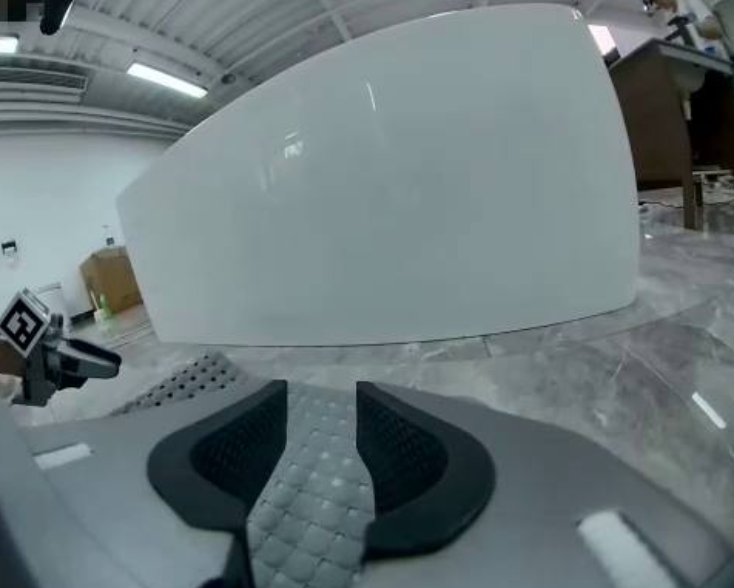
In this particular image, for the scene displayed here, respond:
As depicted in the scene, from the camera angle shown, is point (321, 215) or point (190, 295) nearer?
point (321, 215)

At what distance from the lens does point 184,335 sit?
0.575 m

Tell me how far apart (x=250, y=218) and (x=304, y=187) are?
0.131 m

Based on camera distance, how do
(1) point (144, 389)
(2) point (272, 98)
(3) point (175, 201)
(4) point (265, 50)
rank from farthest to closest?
1. (4) point (265, 50)
2. (3) point (175, 201)
3. (1) point (144, 389)
4. (2) point (272, 98)

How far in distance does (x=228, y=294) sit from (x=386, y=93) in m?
0.506

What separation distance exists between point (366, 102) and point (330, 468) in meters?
0.481

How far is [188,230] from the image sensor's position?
0.437 m

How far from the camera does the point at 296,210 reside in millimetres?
378

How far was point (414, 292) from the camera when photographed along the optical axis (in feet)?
1.291

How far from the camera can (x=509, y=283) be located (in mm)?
360

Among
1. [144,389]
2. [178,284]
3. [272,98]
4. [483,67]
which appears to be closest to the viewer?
[483,67]

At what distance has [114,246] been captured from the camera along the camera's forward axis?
1.488m

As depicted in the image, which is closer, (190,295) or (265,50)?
(190,295)

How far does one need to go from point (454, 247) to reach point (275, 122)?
0.373 meters

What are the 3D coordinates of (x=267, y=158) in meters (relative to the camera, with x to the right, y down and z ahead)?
(-0.173, -0.244, 0.350)

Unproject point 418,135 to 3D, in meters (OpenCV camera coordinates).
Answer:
(0.086, -0.233, 0.305)

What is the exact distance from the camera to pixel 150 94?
1601 millimetres

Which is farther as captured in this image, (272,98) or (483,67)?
(272,98)

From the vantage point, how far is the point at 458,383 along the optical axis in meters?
0.307

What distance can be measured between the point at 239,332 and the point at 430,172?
0.523m

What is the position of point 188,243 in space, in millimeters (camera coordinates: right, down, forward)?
(-424, -114, 450)

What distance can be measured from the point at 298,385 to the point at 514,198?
0.439 metres

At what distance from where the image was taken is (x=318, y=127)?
0.320 meters
